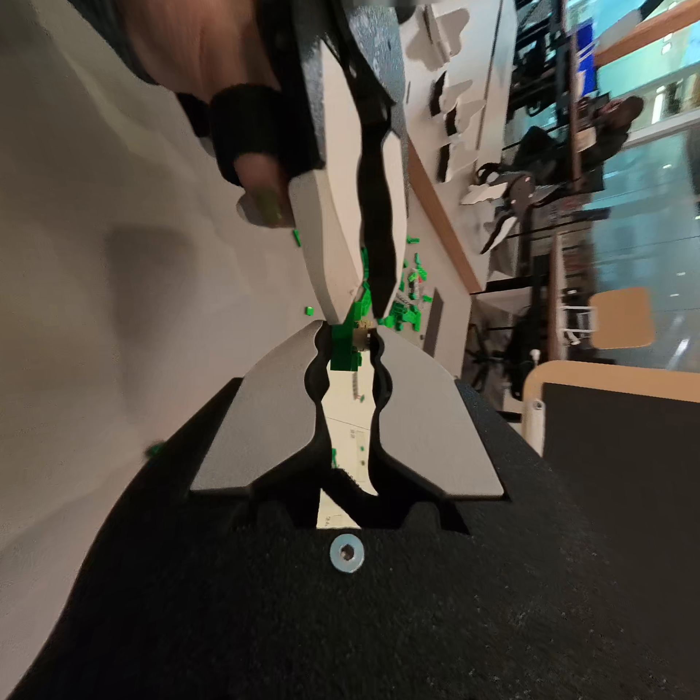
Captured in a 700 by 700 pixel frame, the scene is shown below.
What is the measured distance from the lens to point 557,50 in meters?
2.574

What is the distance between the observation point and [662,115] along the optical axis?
4.098 m

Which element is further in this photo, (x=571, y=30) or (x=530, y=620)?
(x=571, y=30)

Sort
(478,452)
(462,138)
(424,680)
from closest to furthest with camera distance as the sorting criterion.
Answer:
(424,680)
(478,452)
(462,138)

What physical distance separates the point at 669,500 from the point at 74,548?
1.696 feet

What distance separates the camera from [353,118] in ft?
0.365

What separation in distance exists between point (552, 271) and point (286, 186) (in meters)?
2.021

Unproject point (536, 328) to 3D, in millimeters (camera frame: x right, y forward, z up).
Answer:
(1074, 1694, 125)

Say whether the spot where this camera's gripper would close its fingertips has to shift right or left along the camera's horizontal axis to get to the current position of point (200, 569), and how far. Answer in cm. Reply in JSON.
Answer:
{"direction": "left", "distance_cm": 2.4}

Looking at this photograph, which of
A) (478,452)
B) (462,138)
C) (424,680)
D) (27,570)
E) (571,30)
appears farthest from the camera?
(571,30)

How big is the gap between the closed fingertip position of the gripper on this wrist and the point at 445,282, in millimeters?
493

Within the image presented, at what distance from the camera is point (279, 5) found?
8.4 cm

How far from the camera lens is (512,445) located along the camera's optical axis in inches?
2.87

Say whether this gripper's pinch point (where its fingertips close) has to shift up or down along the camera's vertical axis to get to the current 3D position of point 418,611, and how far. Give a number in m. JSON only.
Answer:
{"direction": "down", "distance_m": 0.048}

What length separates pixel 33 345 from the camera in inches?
5.95

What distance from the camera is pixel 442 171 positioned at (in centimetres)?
48.3

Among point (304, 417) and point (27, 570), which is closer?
point (304, 417)

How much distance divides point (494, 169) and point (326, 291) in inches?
27.25

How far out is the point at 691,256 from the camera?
10.671 ft

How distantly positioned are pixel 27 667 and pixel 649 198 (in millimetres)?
5784

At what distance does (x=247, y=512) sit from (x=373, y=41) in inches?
6.67

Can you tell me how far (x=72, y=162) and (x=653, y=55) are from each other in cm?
710.9

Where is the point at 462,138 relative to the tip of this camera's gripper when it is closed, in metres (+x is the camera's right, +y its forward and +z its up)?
(0.222, 0.438, 0.409)

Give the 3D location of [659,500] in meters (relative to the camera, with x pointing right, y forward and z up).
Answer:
(0.333, 0.315, -0.162)

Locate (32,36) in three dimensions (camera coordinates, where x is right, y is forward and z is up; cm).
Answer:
(-16.5, 15.2, 16.3)

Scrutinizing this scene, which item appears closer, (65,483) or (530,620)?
(530,620)

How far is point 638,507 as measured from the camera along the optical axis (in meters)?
0.319
